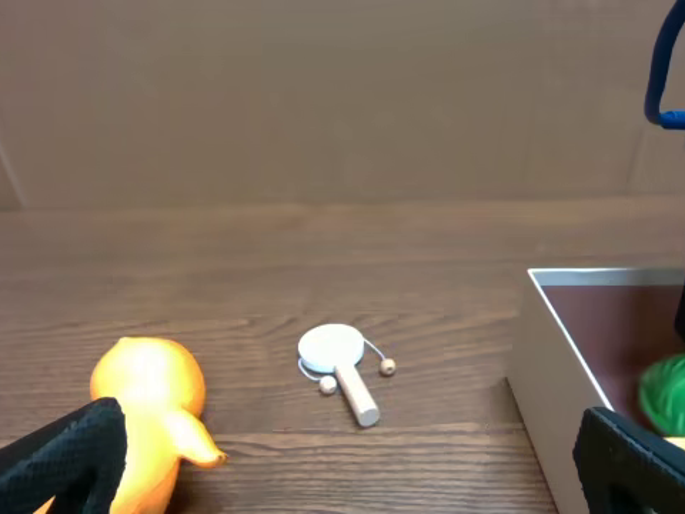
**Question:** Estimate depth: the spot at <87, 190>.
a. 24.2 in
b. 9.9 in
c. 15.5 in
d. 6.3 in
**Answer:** a

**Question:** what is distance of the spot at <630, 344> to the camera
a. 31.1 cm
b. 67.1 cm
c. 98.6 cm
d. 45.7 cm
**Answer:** a

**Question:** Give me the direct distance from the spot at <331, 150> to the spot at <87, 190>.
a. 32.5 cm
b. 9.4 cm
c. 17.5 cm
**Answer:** a

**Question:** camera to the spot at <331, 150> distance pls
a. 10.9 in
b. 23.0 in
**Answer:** b

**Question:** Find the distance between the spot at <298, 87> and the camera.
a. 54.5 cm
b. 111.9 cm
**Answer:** a

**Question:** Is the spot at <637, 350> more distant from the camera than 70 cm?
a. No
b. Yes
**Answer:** a

